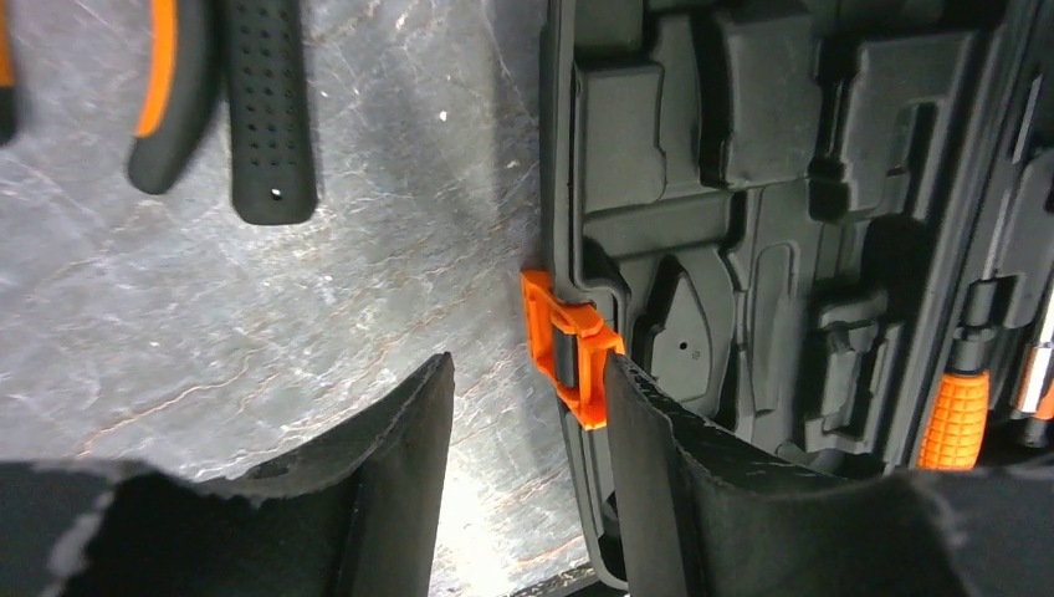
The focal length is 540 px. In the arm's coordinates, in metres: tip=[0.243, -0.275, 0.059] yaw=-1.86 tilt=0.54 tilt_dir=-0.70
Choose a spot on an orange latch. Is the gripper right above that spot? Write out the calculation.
Orange latch: pixel (569, 346)
Going straight down, the gripper lands at: (497, 302)
Error right in the picture ≈ 0.016 m
Error up in the picture ≈ -0.002 m
Picture right, in the arm's axes = (cos(yaw), sin(yaw)) = (cos(-1.86), sin(-1.86)) = (-0.285, -0.958)
Picture up, in the arm's axes = (-sin(yaw), cos(yaw)) = (0.958, -0.285)
Move = error right * picture right + error up * picture up = 0.016 * (-0.285, -0.958) + (-0.002) * (0.958, -0.285) = (-0.006, -0.015) m
Goal = tip + move = (0.243, -0.275) + (-0.006, -0.015) = (0.237, -0.290) m
Distance to move = sqrt((-0.006)^2 + (-0.015)^2) = 0.016 m
Lined up (within 0.02 m)? 0.016 < 0.02, so yes
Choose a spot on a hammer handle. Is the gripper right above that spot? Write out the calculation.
Hammer handle: pixel (267, 112)
Going straight down, the gripper lands at: (497, 302)
Error right in the picture ≈ -0.061 m
Error up in the picture ≈ 0.066 m
Picture right, in the arm's axes = (cos(yaw), sin(yaw)) = (cos(-1.86), sin(-1.86)) = (-0.285, -0.958)
Picture up, in the arm's axes = (-sin(yaw), cos(yaw)) = (0.958, -0.285)
Move = error right * picture right + error up * picture up = -0.061 * (-0.285, -0.958) + 0.066 * (0.958, -0.285) = (0.081, 0.040) m
Goal = tip + move = (0.243, -0.275) + (0.081, 0.040) = (0.324, -0.235) m
Distance to move = sqrt(0.081^2 + 0.040^2) = 0.090 m
Lined up (within 0.02 m)? 0.090 >= 0.02, so no
